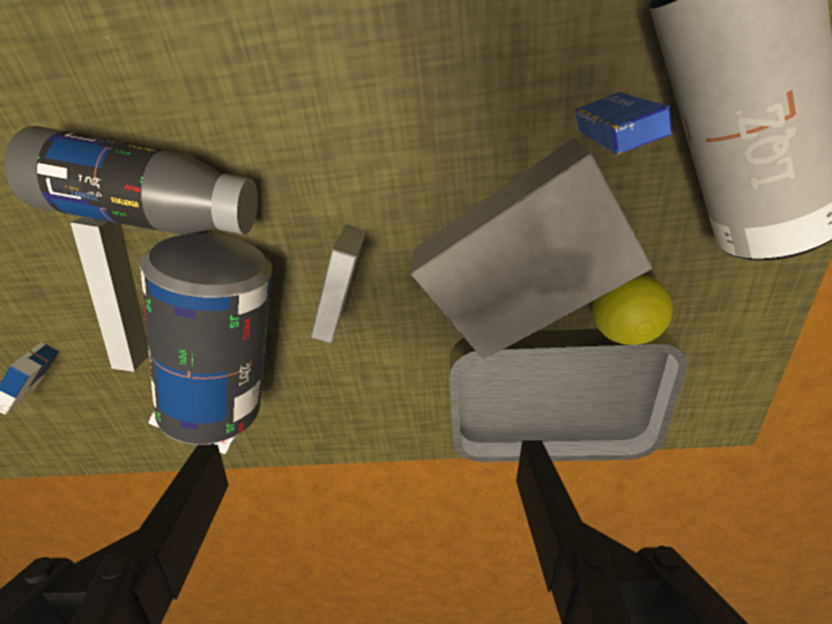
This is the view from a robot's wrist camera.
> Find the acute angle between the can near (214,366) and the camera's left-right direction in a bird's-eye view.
75°
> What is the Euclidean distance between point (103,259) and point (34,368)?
11.9 cm
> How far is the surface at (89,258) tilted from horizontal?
0°
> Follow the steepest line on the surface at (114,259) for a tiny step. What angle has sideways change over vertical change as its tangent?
0°
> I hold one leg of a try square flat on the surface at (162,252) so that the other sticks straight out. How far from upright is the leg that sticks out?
90°
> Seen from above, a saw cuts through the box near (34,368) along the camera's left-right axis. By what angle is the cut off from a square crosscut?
40°
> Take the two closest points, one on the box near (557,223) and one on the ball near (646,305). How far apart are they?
0.6 cm
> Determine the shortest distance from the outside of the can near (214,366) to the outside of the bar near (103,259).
2.8 cm
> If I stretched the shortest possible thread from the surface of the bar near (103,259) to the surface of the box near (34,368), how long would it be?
5.4 cm
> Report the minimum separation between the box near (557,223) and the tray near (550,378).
0.4 cm
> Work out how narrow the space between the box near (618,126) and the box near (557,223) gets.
0.5 cm
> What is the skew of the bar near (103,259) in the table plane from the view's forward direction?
5°
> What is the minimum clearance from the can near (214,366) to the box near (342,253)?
2.9 cm
